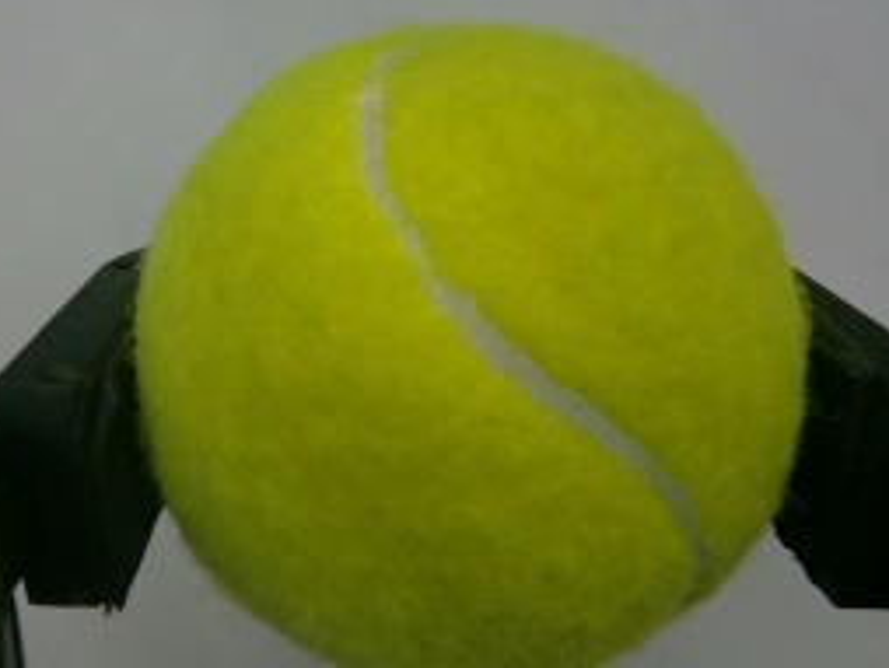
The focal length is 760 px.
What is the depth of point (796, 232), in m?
0.192
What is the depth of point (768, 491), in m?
0.061
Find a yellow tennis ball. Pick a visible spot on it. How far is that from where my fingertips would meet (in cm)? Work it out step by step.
Where the fingertips would meet: at (436, 292), depth ≈ 11.2 cm
Yellow tennis ball: at (474, 320), depth ≈ 5.2 cm
Ahead = object depth - fingertip depth = 5.2 - 11.2 = -6.0 cm
Right of the fingertips ≈ -0.2 cm
Down from the fingertips ≈ -0.2 cm
Distance = √(ahead² + right² + down²) = √((-6.0)² + (-0.2)² + (-0.2)²) = 6.0 cm
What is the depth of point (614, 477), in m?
0.053
